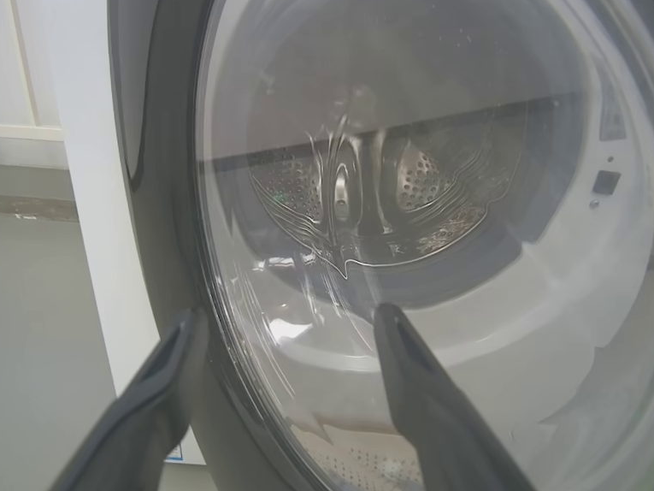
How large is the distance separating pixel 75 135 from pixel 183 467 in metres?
0.453

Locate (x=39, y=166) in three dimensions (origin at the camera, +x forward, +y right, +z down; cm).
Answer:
(128.2, -91.3, -25.1)

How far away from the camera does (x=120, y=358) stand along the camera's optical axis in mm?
455

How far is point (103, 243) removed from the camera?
391mm

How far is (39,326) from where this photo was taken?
0.784m

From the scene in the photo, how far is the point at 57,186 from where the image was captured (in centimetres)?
122.3

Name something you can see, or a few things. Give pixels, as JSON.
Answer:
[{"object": "outer glass", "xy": [438, 202]}, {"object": "drum", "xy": [354, 192]}]

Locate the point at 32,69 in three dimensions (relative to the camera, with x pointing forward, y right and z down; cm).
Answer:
(107.1, -78.9, -47.3)

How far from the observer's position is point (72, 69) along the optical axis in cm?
32.2

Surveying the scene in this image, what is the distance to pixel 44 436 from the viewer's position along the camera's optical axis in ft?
1.906

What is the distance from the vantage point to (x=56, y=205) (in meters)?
1.166

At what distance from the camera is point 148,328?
0.434 metres

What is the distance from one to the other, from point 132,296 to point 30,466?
33.9 cm

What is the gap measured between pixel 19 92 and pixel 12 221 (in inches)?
14.31

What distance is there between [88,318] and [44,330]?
0.080 metres
